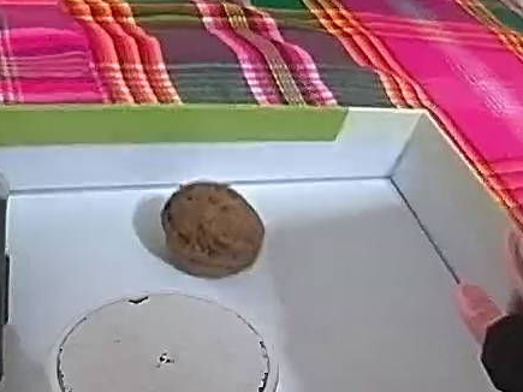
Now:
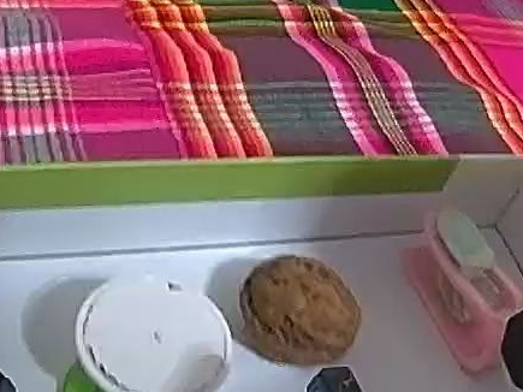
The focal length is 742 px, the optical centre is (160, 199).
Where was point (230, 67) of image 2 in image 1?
[153, 52]
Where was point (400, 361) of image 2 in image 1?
[304, 278]
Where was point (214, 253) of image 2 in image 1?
[142, 192]
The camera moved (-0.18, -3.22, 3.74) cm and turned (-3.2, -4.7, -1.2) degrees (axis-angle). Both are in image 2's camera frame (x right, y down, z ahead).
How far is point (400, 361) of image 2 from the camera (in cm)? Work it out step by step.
Match in image 1: (304, 278)
Lens distortion: too large to triangulate
Estimated depth ≈ 20.0 cm
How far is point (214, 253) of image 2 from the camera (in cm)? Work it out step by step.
Match in image 1: (142, 192)
Lens distortion: small
With the camera's turn undone = (142, 192) rotated by (3.2, 4.7, 1.2) degrees = (204, 151)
Disparity in y = 151 - 253 = -102 px
Pixels from centre = 151 - 199 = -48 px
Depth = (focal length * move down - pixels from centre * move ahead) / disparity = (742 * (-3.22) - (-48) * 3.74) / (-102) = (-2389.24 - (-179.52)) / (-102) = -2209.72 / (-102) = 21.7 cm
